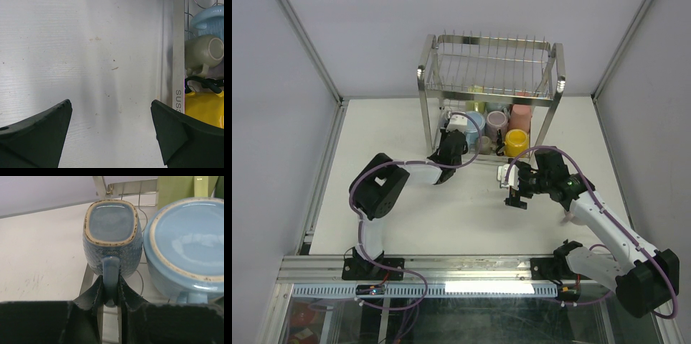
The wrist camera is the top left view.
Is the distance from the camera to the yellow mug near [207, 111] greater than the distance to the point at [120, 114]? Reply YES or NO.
NO

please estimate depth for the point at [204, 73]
About 24.8 centimeters

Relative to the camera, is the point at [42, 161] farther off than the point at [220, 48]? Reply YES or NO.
NO

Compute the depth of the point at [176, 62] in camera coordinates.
About 27.2 centimeters

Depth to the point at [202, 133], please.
About 6.5 centimeters

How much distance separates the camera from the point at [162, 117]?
About 11.7 centimeters

